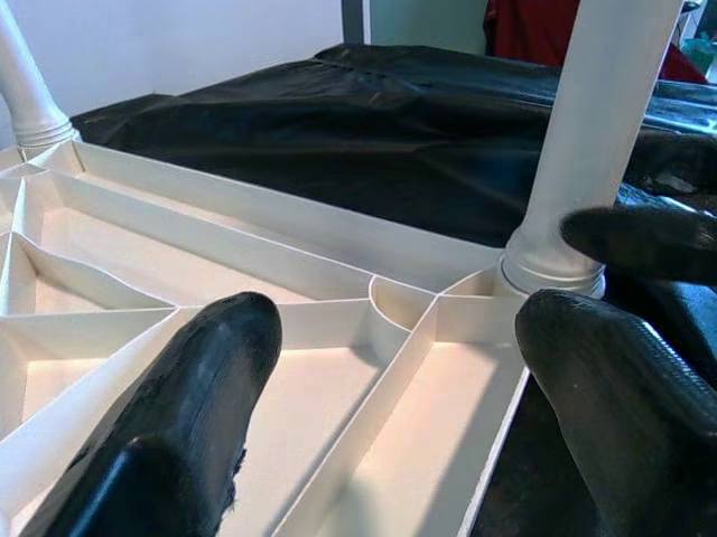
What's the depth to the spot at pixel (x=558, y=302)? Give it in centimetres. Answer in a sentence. Relative to the camera, the spot at pixel (x=558, y=302) sits at a depth of 9.0 cm.
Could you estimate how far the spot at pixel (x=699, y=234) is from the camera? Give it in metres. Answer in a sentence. The spot at pixel (x=699, y=234) lies at roughly 0.172 m from the camera.
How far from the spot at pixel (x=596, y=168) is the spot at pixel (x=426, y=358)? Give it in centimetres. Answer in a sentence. The spot at pixel (x=426, y=358) and the spot at pixel (x=596, y=168) are 11.3 cm apart.
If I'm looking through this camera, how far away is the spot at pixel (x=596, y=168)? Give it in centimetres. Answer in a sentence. The spot at pixel (x=596, y=168) sits 19.2 cm from the camera.
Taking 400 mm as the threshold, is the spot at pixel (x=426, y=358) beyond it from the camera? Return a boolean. False
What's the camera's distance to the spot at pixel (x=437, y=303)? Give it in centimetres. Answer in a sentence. Seen from the camera, the spot at pixel (x=437, y=303) lies at a depth of 21.5 cm.
